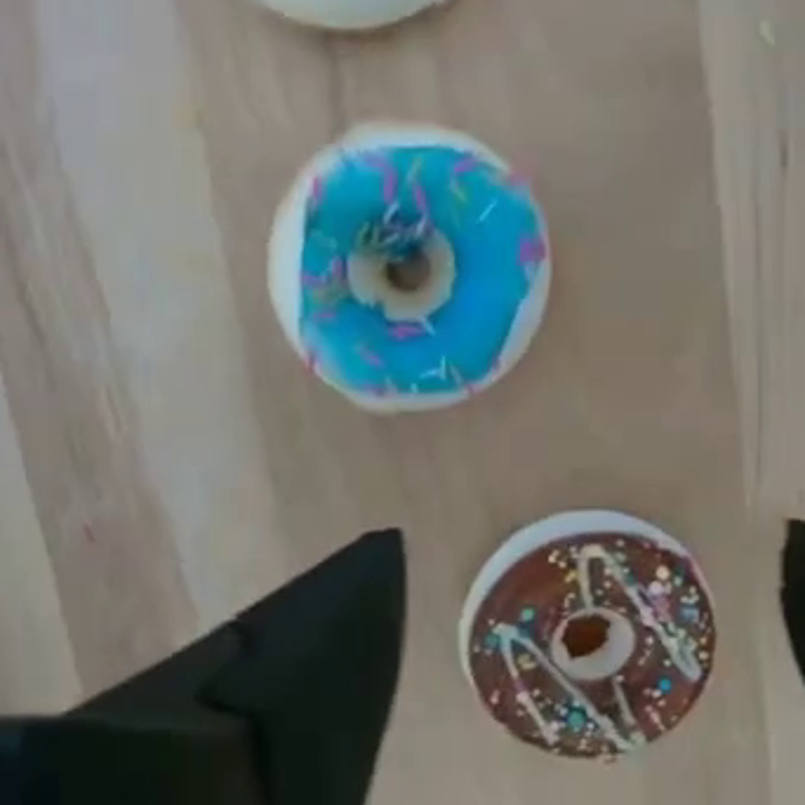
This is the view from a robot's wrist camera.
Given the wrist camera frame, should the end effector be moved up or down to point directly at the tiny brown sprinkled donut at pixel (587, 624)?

Down, in the camera frame.

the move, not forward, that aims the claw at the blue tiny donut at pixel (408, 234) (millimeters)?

Shift it 29 mm to the left and 39 mm up.

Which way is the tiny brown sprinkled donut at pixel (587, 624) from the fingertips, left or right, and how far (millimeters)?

3 mm to the right, roughly.

